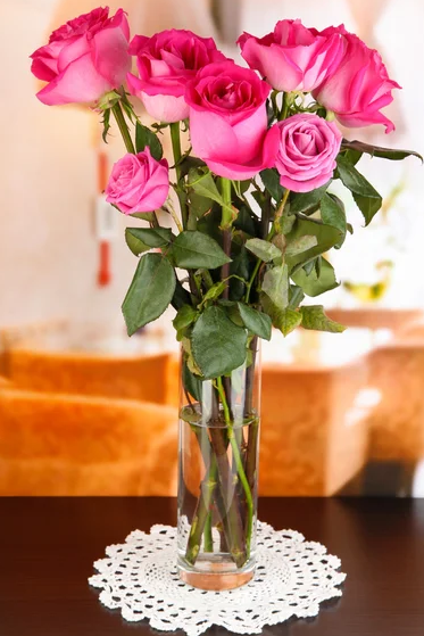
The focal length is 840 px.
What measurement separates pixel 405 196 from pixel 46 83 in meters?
0.58

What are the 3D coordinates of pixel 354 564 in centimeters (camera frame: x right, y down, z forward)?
(19, 33, 113)

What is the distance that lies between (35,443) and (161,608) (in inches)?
17.6

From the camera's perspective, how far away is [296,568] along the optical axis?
111 centimetres

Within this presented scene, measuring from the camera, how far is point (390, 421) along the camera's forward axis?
1.38 metres

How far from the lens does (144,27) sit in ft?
4.16

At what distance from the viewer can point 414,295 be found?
1.35 metres

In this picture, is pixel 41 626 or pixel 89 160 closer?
pixel 41 626

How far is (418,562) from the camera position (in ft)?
3.75

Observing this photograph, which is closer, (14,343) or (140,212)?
(140,212)

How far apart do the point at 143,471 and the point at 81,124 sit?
0.56m

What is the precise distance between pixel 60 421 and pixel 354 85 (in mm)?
738

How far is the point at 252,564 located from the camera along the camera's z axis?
105 cm

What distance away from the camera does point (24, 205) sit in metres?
1.30

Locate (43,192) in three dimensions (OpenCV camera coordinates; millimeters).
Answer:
(-260, -193, 1299)

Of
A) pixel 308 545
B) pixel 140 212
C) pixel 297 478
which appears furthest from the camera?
pixel 297 478

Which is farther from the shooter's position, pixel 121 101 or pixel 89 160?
pixel 89 160

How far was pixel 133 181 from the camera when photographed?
33.6 inches

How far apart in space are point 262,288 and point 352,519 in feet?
1.74

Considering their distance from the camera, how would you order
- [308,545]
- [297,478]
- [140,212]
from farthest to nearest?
[297,478] → [308,545] → [140,212]

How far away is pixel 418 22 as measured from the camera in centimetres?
129

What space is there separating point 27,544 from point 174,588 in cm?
25

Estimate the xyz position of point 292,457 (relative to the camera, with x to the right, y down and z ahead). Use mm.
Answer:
(133, 230, 1382)
